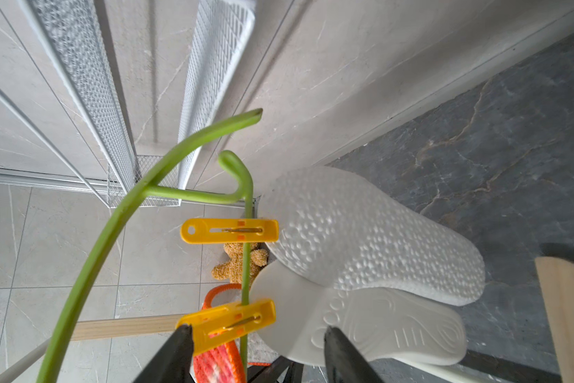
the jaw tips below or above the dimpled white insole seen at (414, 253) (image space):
below
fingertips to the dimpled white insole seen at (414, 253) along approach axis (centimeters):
5.1
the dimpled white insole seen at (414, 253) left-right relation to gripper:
right
